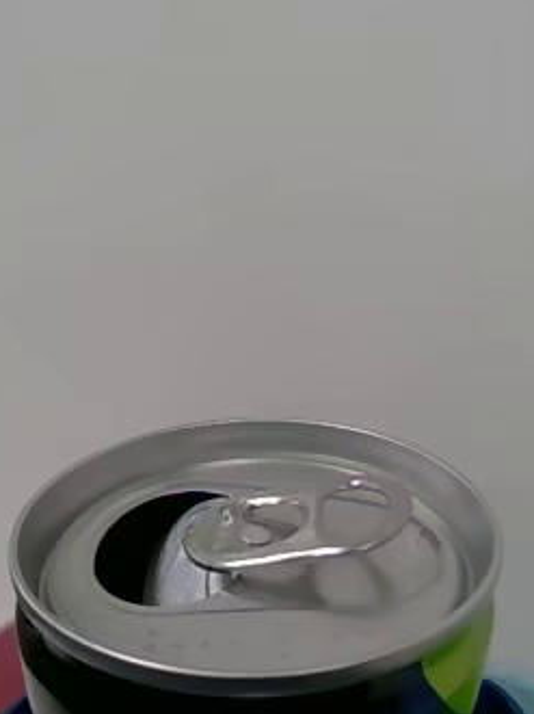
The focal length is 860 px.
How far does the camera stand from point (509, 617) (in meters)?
0.37

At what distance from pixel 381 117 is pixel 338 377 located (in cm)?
11.9

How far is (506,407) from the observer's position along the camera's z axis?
13.73 inches

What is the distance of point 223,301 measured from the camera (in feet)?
1.48

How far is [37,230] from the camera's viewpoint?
0.56m

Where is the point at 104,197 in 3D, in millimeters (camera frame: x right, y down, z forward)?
(-95, -92, 502)

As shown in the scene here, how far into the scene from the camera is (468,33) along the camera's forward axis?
0.33 meters

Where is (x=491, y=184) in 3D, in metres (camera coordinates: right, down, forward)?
(0.087, -0.067, 0.336)

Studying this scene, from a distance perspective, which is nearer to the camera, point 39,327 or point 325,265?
point 325,265

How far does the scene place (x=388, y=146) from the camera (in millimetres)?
365

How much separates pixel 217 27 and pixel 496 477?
248 mm

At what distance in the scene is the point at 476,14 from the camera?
327 mm

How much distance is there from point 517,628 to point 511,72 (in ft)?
0.75

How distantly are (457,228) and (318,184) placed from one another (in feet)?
0.24

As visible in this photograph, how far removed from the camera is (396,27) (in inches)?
13.85

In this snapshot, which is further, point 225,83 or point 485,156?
point 225,83

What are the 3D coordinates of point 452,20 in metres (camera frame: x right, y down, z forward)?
(0.071, -0.129, 0.335)

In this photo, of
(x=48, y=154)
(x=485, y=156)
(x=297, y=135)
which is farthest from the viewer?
(x=48, y=154)

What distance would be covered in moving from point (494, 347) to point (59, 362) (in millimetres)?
320

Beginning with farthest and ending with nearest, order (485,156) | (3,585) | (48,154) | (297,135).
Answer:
(3,585), (48,154), (297,135), (485,156)

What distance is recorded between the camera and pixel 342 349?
40.2 centimetres

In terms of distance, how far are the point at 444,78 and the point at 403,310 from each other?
9.6 centimetres

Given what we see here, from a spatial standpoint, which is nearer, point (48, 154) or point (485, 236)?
point (485, 236)
